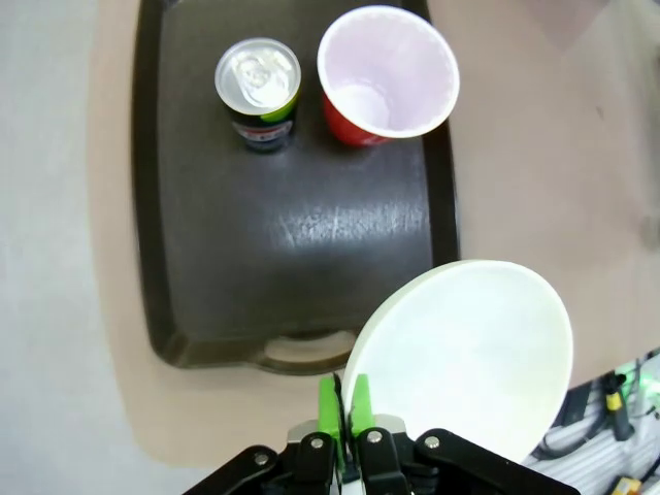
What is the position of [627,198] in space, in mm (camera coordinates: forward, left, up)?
(382, -414, 77)

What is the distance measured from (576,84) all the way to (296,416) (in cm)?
51.0

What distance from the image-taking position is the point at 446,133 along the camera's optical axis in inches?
12.91

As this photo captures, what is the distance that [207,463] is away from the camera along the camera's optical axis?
0.34m

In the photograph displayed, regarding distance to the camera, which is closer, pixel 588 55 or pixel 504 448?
pixel 504 448

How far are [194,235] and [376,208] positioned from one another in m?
0.17

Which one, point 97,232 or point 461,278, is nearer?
point 461,278

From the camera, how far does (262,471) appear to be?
0.09m

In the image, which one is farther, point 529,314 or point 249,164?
point 249,164

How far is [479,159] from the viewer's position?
0.35 metres

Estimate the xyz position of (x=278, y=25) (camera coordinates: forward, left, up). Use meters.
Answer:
(0.311, 0.042, 0.221)

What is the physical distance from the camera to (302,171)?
33.0 cm

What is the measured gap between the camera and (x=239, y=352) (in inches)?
12.95

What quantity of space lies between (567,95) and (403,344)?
41.3 cm

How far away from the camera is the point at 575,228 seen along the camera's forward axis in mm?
376

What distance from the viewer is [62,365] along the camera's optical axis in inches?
12.05

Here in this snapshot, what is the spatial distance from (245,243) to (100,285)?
0.485ft

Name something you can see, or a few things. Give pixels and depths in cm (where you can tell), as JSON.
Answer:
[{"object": "white bowl", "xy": [465, 356], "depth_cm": 14.9}, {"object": "can", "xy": [259, 90], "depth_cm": 20.2}, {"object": "red cup", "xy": [386, 73]}, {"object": "tray", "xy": [206, 237], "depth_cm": 32.3}]
